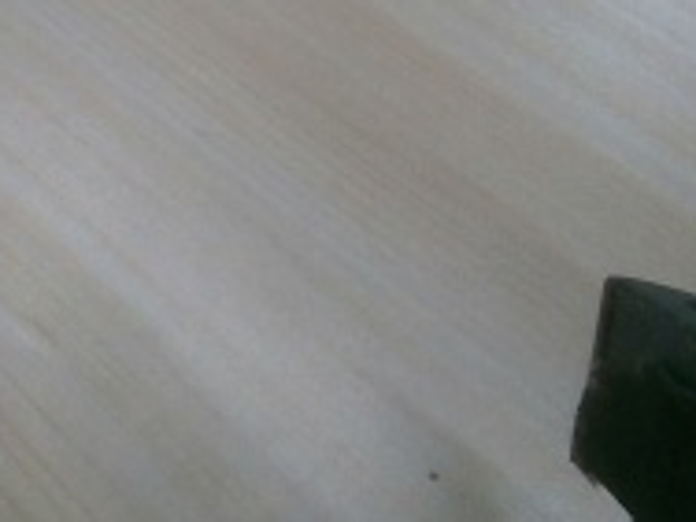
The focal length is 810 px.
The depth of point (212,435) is 12.6 cm.
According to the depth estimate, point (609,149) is 16.4 cm from the camera.
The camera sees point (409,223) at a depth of 14.9 cm.
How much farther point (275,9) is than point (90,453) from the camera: 4.7 cm.
